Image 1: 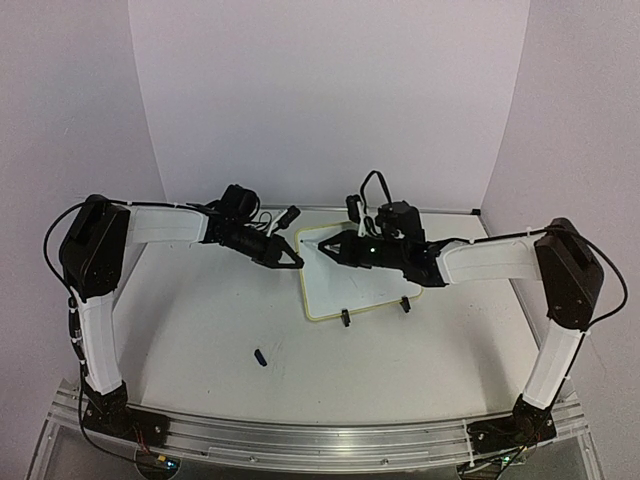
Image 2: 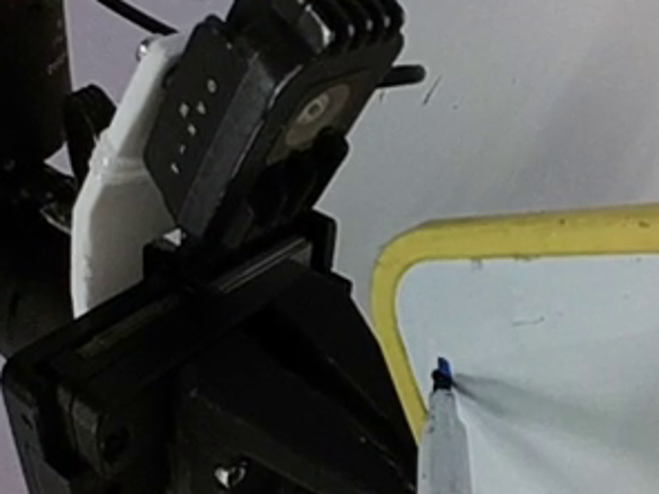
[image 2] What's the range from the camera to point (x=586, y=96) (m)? Roughly 0.416 m from the viewpoint.
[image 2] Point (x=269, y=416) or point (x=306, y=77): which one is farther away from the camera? I'd go with point (x=269, y=416).
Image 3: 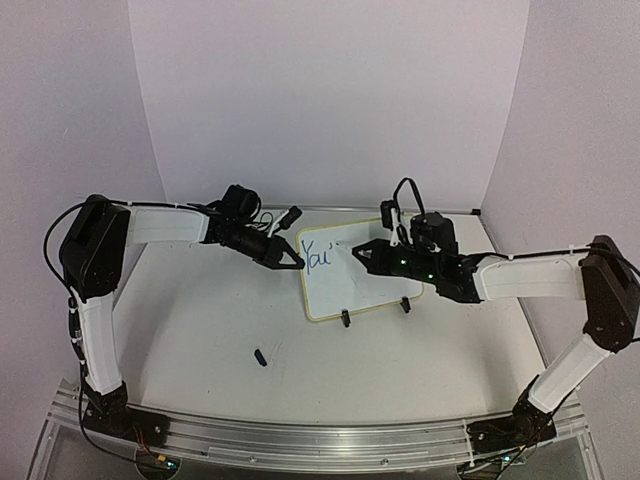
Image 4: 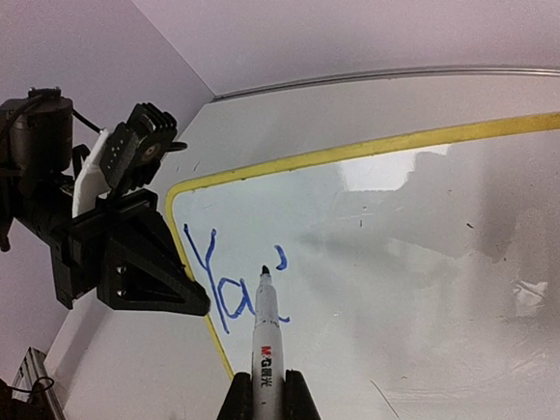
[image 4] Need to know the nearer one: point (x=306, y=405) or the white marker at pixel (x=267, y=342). Point (x=306, y=405), by the look of it.
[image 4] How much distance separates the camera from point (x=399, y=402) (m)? The depth is 0.158 m.
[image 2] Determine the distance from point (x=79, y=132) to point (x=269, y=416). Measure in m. Close to 0.089 m.
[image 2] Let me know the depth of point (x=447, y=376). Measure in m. It's roughly 0.135 m from the lens.
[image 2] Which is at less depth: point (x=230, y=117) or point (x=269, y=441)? Point (x=230, y=117) is closest.
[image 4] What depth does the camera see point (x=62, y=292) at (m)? 0.190 m or so.
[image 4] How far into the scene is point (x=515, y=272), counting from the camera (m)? Roughly 0.110 m.
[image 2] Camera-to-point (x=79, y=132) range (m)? Depth: 0.189 m.
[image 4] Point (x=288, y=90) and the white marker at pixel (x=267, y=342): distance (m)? About 0.560 m apart.
